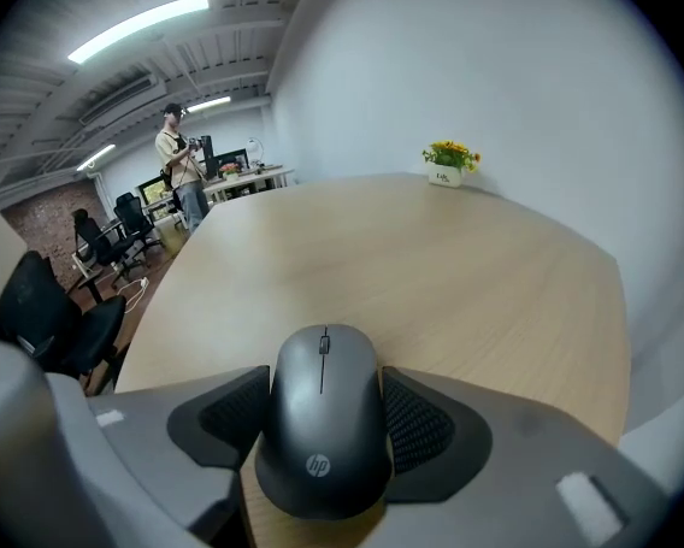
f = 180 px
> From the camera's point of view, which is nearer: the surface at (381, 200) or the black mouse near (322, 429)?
The black mouse near (322, 429)
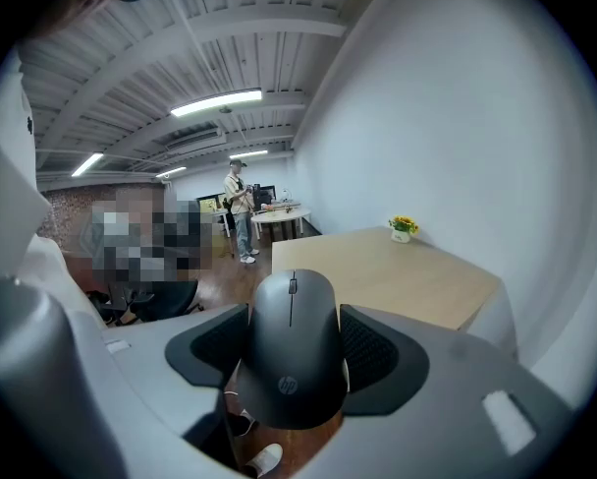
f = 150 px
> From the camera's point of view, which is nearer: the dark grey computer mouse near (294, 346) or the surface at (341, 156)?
The dark grey computer mouse near (294, 346)
